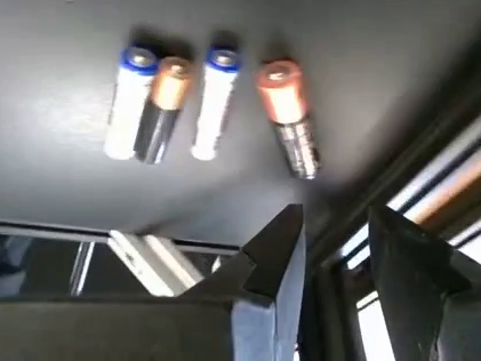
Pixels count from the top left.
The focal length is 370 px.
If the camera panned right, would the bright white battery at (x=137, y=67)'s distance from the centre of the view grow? yes
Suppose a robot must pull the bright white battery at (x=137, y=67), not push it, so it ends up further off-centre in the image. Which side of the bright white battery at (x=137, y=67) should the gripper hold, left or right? left
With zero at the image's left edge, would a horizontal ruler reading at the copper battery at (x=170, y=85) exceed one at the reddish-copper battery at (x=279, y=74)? no
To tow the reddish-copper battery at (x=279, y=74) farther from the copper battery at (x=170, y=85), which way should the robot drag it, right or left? right
